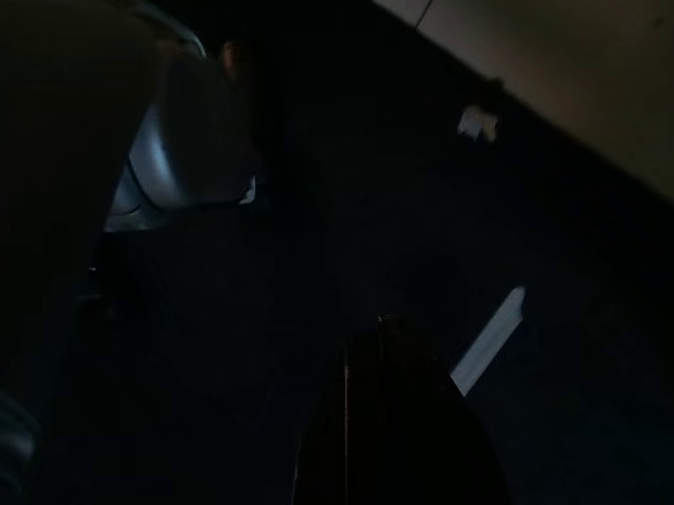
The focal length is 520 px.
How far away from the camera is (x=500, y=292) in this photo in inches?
23.66

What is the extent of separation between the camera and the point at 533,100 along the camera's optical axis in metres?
0.546

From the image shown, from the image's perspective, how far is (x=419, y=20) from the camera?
531 millimetres

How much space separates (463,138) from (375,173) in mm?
103

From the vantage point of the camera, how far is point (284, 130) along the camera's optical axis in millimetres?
555

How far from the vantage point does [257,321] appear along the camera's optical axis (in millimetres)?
610

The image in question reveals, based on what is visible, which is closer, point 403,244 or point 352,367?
point 352,367

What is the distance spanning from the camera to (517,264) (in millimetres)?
594

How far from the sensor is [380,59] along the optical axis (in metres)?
0.539

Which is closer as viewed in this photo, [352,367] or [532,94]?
[352,367]

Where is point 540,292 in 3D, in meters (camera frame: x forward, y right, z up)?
(0.602, 0.239, -0.047)

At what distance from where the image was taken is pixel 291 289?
0.600 meters

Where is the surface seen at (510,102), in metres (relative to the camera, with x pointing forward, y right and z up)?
(0.546, 0.186, 0.161)

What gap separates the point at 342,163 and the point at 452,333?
23.9 cm

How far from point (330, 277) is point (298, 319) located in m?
0.064

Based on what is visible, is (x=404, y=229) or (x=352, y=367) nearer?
(x=352, y=367)

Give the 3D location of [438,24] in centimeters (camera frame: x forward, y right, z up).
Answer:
(53.1, 10.6, 23.7)

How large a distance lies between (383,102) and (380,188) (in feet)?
0.304

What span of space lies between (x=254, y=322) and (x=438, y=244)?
0.234 metres

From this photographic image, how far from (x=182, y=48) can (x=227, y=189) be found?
0.081m

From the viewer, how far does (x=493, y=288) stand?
600 millimetres
